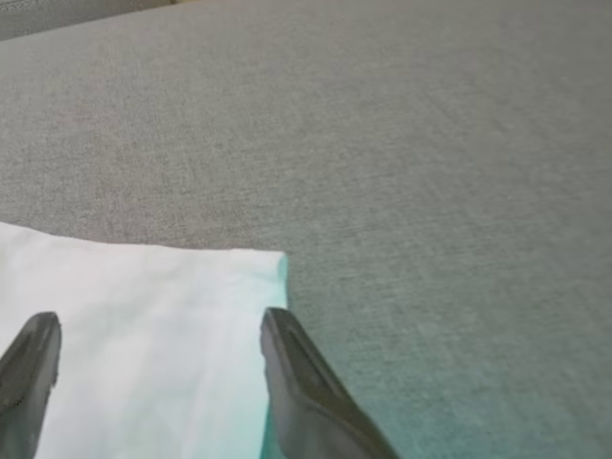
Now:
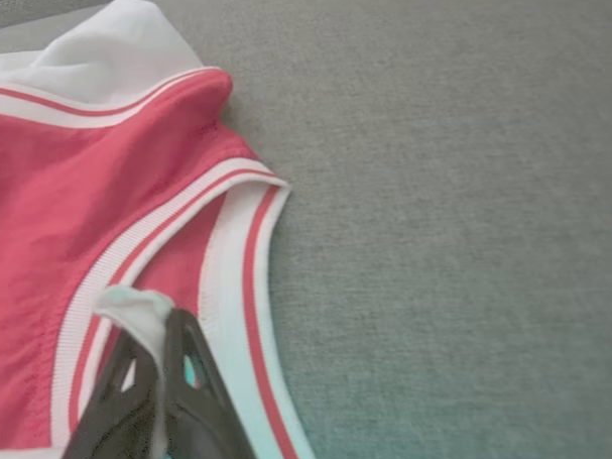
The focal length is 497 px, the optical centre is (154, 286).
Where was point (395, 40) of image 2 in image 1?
[236, 116]
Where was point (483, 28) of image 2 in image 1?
[333, 99]
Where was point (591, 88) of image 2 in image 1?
[455, 176]
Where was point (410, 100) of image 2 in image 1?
[251, 199]
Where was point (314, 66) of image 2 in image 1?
[142, 151]
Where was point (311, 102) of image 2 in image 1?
[134, 203]
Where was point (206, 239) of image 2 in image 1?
out of view
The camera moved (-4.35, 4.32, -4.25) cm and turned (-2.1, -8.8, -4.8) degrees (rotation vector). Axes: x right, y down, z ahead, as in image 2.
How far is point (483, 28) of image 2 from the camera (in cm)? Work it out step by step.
Same point in image 1: (333, 99)
Lens distortion: too large to triangulate
Estimated depth ≈ 21.6 cm
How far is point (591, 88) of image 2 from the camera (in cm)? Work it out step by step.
Same point in image 1: (455, 176)
Lens distortion: too large to triangulate
Estimated depth ≈ 18.1 cm
